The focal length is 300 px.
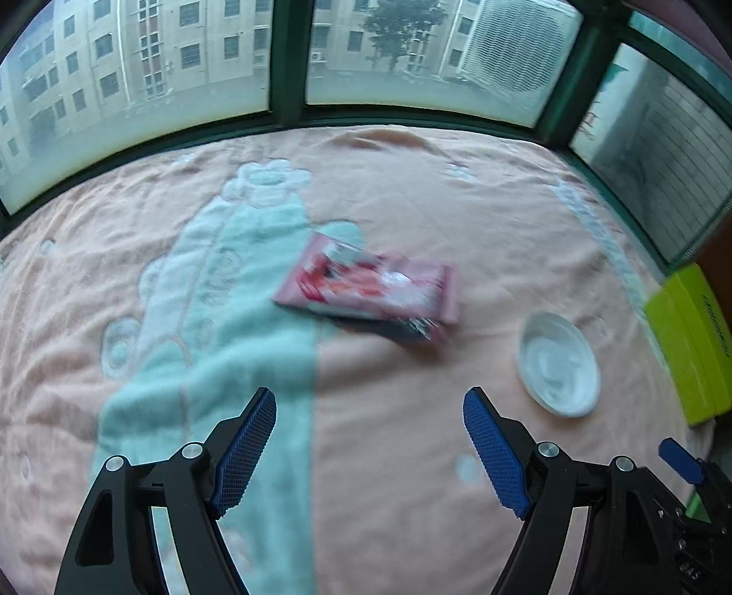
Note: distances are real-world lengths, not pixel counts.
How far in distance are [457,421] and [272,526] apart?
0.141 meters

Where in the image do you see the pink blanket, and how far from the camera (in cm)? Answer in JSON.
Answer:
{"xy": [416, 204], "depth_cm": 31.0}

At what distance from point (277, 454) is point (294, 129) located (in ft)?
1.338

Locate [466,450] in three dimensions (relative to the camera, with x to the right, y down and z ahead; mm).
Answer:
(69, 104, 174)

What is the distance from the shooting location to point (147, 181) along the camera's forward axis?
0.283 meters

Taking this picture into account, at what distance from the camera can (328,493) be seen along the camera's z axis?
14.9 centimetres

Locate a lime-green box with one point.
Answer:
(695, 338)

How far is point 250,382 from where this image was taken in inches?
7.02

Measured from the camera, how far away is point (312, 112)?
399 millimetres

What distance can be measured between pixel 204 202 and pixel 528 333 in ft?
1.130

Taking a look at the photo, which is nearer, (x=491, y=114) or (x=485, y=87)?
(x=485, y=87)

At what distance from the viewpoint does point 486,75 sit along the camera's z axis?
0.433 meters

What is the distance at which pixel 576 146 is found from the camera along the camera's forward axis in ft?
1.853

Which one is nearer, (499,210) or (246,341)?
(246,341)

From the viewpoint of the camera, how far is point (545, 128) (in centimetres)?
54.3

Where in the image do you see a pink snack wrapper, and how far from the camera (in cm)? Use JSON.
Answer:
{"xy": [368, 283], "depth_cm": 22.2}

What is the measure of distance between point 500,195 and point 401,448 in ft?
1.120

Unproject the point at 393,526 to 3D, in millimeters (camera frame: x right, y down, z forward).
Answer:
(17, 139, 141)

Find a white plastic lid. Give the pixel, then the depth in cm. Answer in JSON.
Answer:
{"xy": [558, 365], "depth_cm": 21.9}

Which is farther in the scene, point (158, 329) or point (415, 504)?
point (158, 329)

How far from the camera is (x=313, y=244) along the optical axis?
251mm
